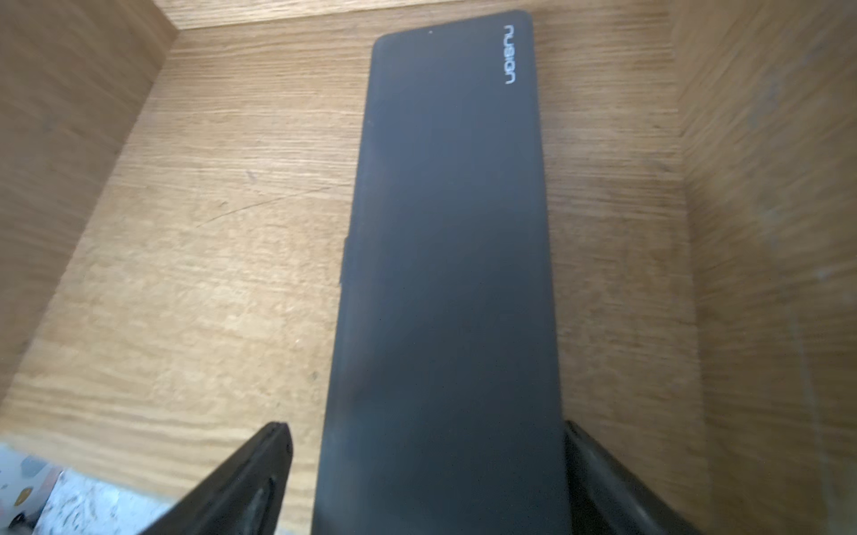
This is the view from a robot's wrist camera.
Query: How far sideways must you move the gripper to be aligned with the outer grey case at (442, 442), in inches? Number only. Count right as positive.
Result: +0.2
